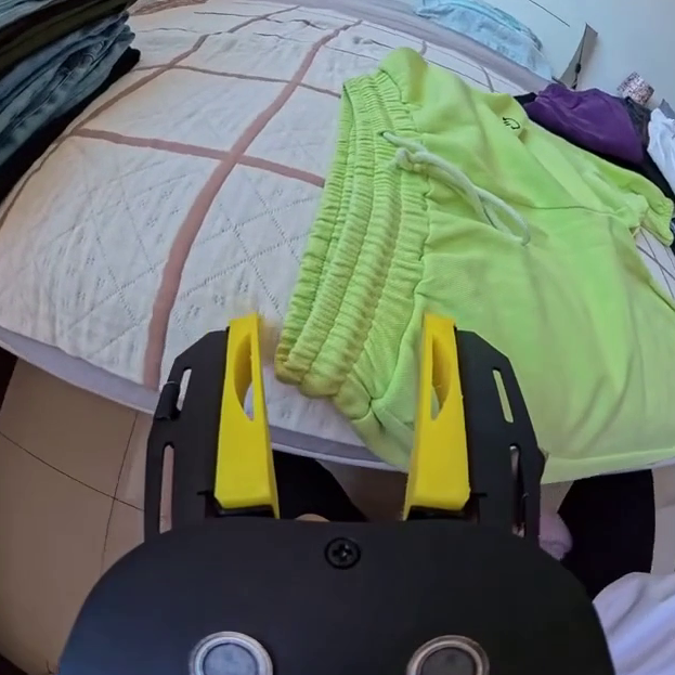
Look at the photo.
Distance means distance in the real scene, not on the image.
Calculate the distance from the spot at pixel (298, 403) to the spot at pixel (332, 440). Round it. 4 centimeters.
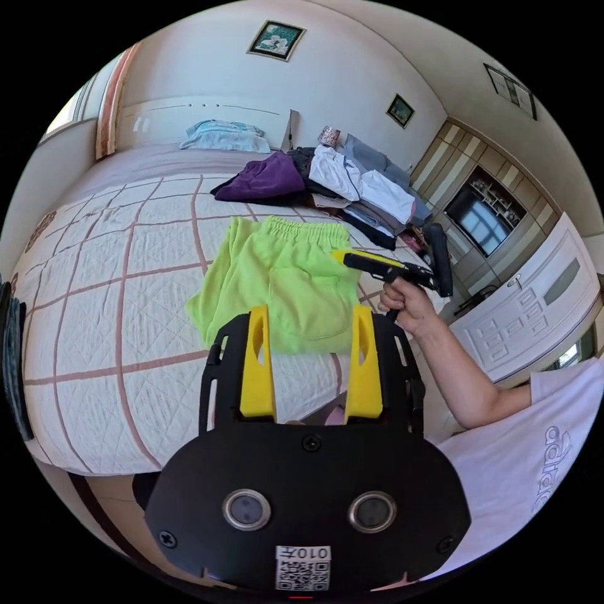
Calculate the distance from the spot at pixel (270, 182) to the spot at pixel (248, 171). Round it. 20 centimeters.
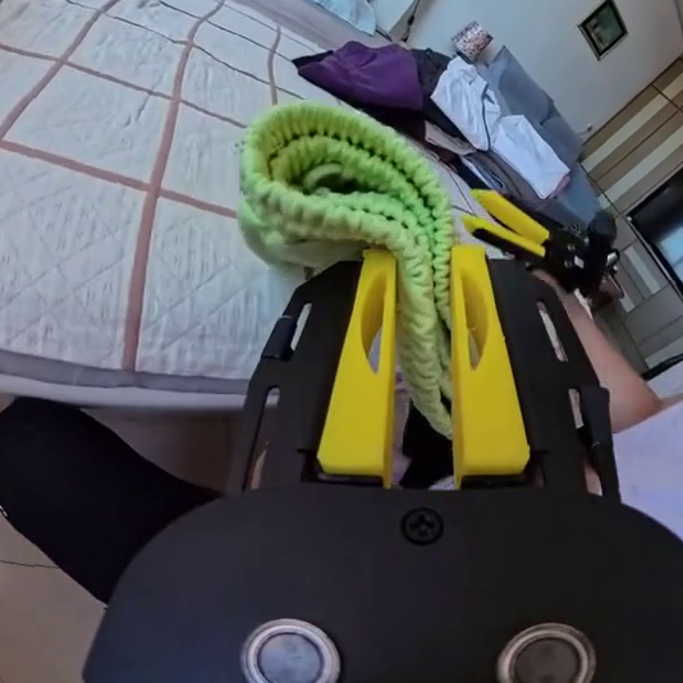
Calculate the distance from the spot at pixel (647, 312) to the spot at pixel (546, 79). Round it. 267 centimeters.
